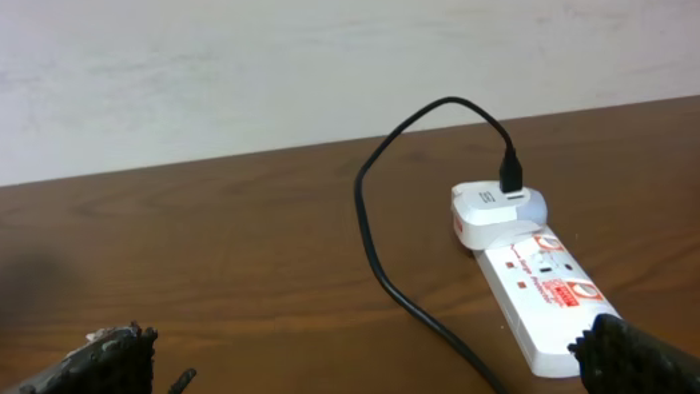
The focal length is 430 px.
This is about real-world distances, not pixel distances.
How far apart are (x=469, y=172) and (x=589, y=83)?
265 millimetres

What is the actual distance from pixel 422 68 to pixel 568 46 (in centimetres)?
19.8

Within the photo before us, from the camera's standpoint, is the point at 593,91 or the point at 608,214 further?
the point at 593,91

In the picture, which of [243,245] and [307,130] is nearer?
[243,245]

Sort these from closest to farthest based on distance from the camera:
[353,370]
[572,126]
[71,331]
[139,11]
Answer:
[353,370] < [71,331] < [139,11] < [572,126]

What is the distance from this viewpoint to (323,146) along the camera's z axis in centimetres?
61.7

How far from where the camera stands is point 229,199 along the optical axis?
0.52 metres

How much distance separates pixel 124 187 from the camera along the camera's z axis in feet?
1.93

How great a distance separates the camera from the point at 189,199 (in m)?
0.53

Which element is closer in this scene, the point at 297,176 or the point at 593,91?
the point at 297,176

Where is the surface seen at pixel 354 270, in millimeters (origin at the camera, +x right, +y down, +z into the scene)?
(4, 64, 376)

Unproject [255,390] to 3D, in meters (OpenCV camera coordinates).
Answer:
(-0.062, 0.128, 0.284)

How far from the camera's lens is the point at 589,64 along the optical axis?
0.59 m

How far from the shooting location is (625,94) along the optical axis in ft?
2.02

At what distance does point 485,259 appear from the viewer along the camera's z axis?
1.112 feet

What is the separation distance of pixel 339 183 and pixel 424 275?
191mm

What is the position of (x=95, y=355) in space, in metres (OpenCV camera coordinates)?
(-0.047, 0.029, 0.080)

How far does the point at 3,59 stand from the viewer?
1.806ft

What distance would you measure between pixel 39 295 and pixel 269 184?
10.07 inches

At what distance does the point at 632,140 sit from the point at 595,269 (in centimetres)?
26.1

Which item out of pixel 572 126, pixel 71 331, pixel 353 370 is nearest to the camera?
pixel 353 370

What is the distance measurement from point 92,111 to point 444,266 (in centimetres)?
51.3

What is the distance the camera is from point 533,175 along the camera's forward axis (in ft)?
1.56
